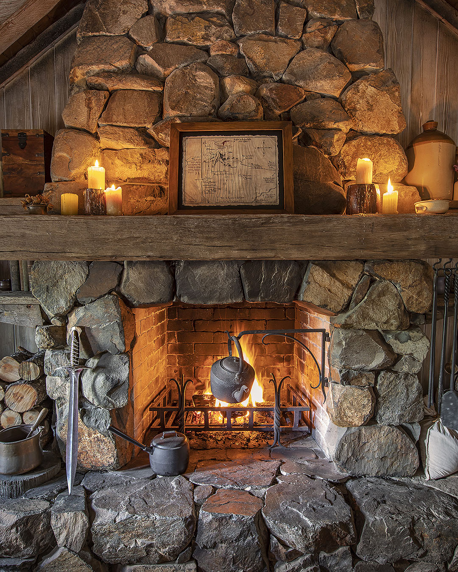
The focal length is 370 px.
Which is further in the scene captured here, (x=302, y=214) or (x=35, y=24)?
(x=35, y=24)

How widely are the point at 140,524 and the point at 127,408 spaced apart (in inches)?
19.2

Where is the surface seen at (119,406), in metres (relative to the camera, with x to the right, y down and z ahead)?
(-0.50, 0.55, 1.69)

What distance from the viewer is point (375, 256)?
5.07 ft

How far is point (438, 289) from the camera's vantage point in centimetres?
170

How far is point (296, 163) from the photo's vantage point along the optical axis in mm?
1814

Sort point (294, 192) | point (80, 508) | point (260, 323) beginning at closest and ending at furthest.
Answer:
point (80, 508) < point (294, 192) < point (260, 323)

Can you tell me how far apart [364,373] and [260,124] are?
1265 mm

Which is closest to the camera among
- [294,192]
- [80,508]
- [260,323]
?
[80,508]

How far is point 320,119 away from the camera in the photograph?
6.04 ft

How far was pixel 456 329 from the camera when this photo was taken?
5.90 ft

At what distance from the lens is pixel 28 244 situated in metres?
1.55

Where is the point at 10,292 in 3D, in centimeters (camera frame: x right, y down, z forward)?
(-112, 3, 190)

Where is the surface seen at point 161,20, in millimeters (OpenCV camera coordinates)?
(-348, -1376, 1910)

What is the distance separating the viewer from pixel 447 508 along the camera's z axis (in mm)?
1499

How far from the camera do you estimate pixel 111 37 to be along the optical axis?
189 centimetres

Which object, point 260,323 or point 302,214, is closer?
point 302,214

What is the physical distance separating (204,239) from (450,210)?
1.35 metres

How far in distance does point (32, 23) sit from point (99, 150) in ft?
2.53

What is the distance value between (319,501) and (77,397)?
3.70 ft

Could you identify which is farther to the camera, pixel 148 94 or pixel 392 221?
pixel 148 94

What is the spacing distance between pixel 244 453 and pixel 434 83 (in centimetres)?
234

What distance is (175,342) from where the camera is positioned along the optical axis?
2.50 meters
